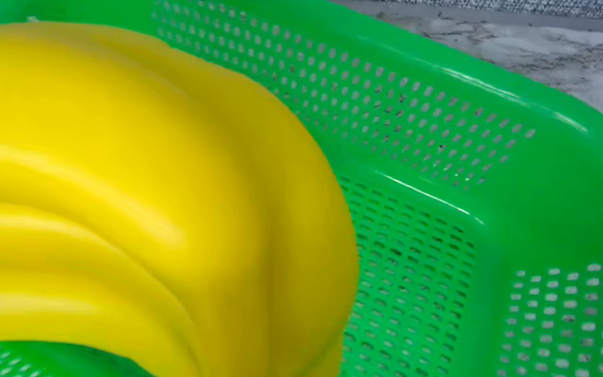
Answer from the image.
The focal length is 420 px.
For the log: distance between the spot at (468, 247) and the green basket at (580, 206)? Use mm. ~70mm
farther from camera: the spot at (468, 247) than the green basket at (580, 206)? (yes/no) yes
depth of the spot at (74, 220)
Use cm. ~7.6cm
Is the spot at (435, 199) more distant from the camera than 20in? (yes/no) no
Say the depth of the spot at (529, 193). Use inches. ~10.9in
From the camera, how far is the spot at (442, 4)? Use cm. ~36.1cm
